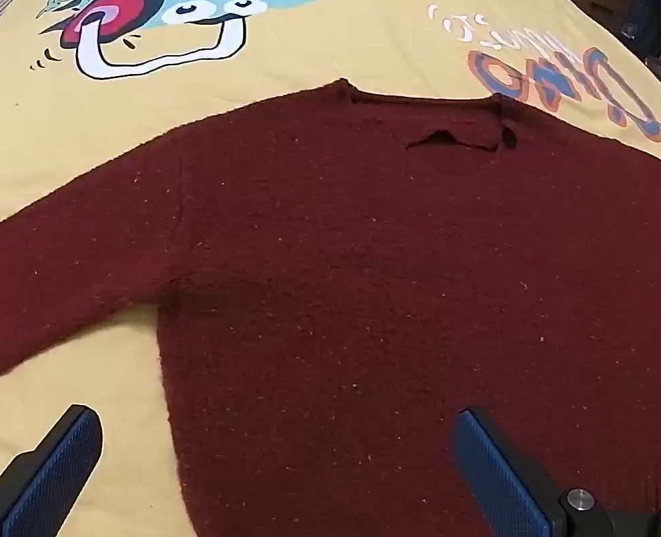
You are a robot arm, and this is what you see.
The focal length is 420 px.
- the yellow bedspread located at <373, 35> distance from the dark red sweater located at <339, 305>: 44cm
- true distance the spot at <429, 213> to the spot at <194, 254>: 19cm
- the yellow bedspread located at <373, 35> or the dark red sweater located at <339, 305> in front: the dark red sweater
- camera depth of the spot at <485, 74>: 50cm
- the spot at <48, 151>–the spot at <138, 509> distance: 40cm
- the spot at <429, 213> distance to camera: 33cm
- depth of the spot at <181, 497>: 22cm
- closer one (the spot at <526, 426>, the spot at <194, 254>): the spot at <526, 426>
